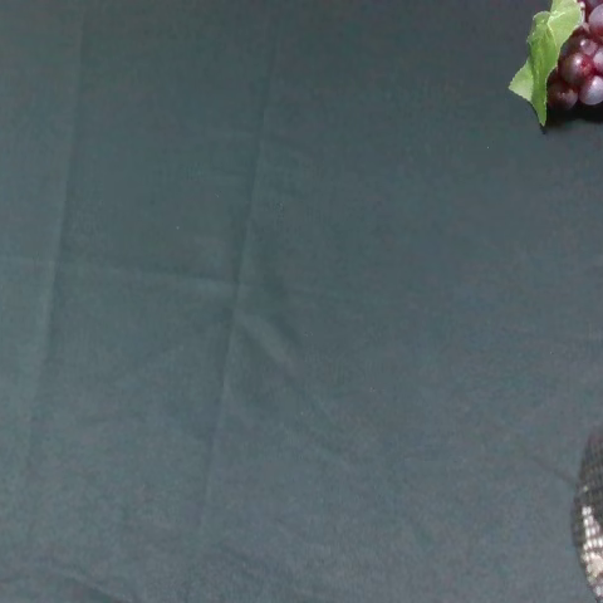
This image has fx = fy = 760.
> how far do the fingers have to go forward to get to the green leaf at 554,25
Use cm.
39cm
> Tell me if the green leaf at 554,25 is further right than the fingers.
yes
